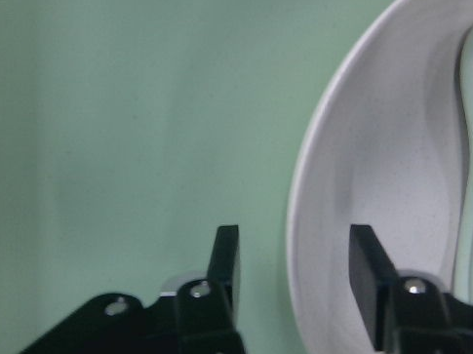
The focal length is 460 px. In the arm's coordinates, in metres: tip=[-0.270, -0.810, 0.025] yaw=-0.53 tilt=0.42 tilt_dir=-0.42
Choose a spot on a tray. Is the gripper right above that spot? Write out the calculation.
Tray: pixel (143, 59)
Going straight down, the gripper lands at: (296, 254)
Gap right in the picture ≈ -0.045 m
Gap up in the picture ≈ 0.067 m
Picture right, in the arm's axes = (cos(yaw), sin(yaw)) = (cos(-0.53), sin(-0.53)) = (0.863, -0.506)
Picture up, in the arm's axes = (-sin(yaw), cos(yaw)) = (0.506, 0.863)
Move = gap right × picture right + gap up × picture up = -0.045 × (0.863, -0.506) + 0.067 × (0.506, 0.863) = (-0.005, 0.081) m
New position = tip + move = (-0.270, -0.810) + (-0.005, 0.081) = (-0.275, -0.729) m
Distance to move = √((-0.005)² + 0.081²) = 0.081 m
Lined up (within 0.02 m)? 0.081 ≥ 0.02, so no
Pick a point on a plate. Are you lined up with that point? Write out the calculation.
Plate: pixel (382, 164)
Going straight down, the gripper lands at: (296, 254)
Gap right in the picture ≈ 0.047 m
Gap up in the picture ≈ 0.024 m
Picture right, in the arm's axes = (cos(yaw), sin(yaw)) = (cos(-0.53), sin(-0.53)) = (0.863, -0.506)
Picture up, in the arm's axes = (-sin(yaw), cos(yaw)) = (0.506, 0.863)
Move = gap right × picture right + gap up × picture up = 0.047 × (0.863, -0.506) + 0.024 × (0.506, 0.863) = (0.053, -0.003) m
New position = tip + move = (-0.270, -0.810) + (0.053, -0.003) = (-0.217, -0.813) m
Distance to move = √(0.053² + (-0.003)²) = 0.053 m
Lined up (within 0.02 m)? 0.053 ≥ 0.02, so no
